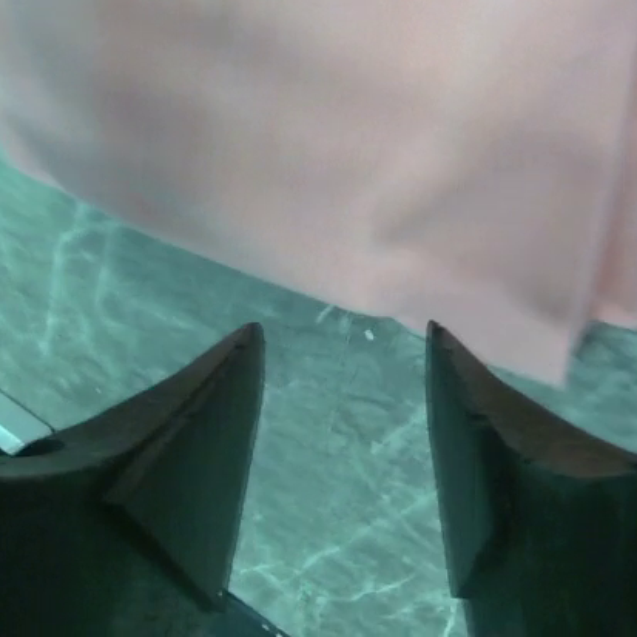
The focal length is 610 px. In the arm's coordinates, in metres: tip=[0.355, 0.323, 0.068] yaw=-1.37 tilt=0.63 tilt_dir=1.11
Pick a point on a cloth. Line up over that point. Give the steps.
Cloth: pixel (438, 111)
Spot straight below the gripper: (412, 273)
Gap right in the picture ≈ 0.007 m
Gap up in the picture ≈ 0.050 m
Picture right, in the arm's axes = (cos(yaw), sin(yaw)) = (cos(-1.37), sin(-1.37)) = (0.199, -0.980)
Picture up, in the arm's axes = (-sin(yaw), cos(yaw)) = (0.980, 0.199)
Move = gap right × picture right + gap up × picture up = 0.007 × (0.199, -0.980) + 0.050 × (0.980, 0.199) = (0.050, 0.003) m
Target = tip + move = (0.355, 0.323) + (0.050, 0.003) = (0.405, 0.326) m
Distance to move = √(0.050² + 0.003²) = 0.050 m
Lined up before moving (within 0.02 m)? 0.050 ≥ 0.02, so no
